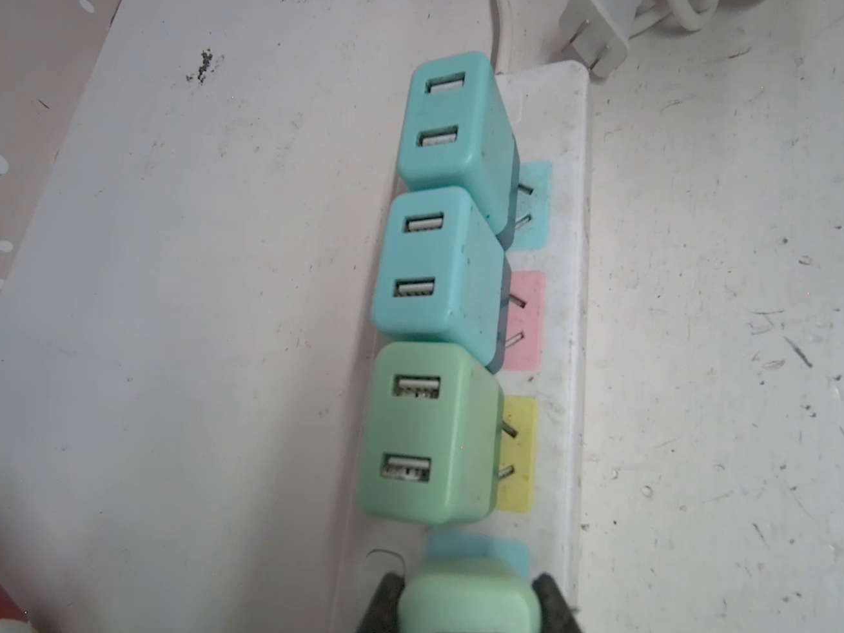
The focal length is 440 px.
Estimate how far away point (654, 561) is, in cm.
14.6
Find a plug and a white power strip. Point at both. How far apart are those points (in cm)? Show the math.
Plug: pixel (441, 285), depth ≈ 11.2 cm
White power strip: pixel (544, 92), depth ≈ 17.2 cm
Difference in the image plane ≈ 8.7 cm
Depth difference = 17.2 − 11.2 = 6.0 cm
Straight-line distance = √(difference in the image plane² + depth difference²) = √(8.7² + 6.0²) = 10.6 cm
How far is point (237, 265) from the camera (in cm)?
24.8
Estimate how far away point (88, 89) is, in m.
0.363
